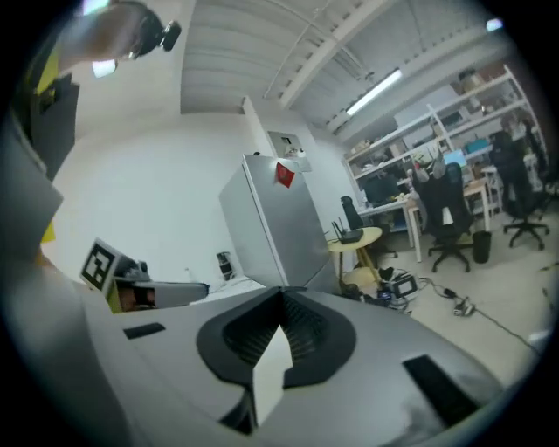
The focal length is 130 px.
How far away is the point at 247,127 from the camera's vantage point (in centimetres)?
153.2

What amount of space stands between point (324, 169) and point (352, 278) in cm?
144.5

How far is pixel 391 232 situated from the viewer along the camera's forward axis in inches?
89.99

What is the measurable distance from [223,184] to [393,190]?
2523mm

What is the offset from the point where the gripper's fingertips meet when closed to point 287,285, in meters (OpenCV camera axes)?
(0.044, 0.284, 0.552)

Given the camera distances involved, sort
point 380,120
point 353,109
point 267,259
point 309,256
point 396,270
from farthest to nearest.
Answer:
point 380,120
point 353,109
point 396,270
point 309,256
point 267,259

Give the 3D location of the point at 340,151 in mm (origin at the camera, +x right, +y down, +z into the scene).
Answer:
(1353, -1596, 2650)

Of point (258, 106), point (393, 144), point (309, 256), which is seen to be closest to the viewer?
point (309, 256)

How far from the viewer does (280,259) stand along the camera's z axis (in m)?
0.665

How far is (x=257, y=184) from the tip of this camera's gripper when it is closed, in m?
0.643

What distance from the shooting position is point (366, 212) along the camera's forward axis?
2000 mm

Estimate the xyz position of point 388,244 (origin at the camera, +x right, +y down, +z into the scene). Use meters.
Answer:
(1.929, 0.405, 1.968)

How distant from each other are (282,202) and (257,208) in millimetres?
167

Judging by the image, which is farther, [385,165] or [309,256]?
[385,165]

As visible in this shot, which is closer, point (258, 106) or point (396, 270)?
point (396, 270)

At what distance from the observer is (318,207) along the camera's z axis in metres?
1.510

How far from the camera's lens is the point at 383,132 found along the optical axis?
256.9 centimetres

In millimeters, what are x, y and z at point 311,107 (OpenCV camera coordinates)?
(574, -2134, 1987)

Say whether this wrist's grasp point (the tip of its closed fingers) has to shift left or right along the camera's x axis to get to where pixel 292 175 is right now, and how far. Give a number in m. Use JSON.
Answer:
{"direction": "right", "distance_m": 0.085}

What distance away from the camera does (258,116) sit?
53.42 inches

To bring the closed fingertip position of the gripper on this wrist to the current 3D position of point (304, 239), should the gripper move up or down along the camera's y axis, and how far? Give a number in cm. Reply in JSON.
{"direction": "down", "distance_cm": 6.3}

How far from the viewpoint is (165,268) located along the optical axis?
0.832m

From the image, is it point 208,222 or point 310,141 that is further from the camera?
point 310,141

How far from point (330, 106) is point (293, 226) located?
2.798m

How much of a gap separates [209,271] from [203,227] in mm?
391

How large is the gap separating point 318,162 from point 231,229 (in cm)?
145.8

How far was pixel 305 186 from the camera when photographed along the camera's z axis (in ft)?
3.247
